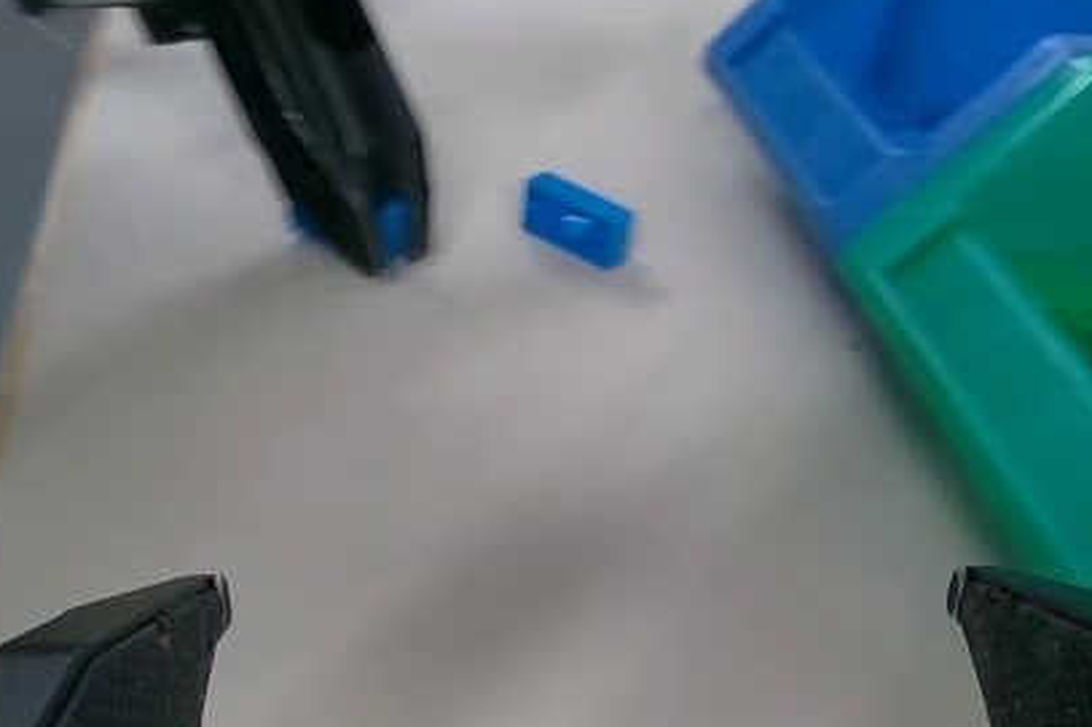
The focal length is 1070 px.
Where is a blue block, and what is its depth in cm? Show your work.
Position in the image: (570, 215)
Edge pixels: (528, 196), (629, 245)
Size in pixels = √((629 − 528)² + (245 − 196)²) = 112 px
Physical size ≈ 3.0 cm
Depth = focal length × physical size ÷ size in pixels = 1070 × 3.0 ÷ 112 = 28.7 cm
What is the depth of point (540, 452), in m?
0.230
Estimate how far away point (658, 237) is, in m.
0.299
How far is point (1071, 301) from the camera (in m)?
0.234
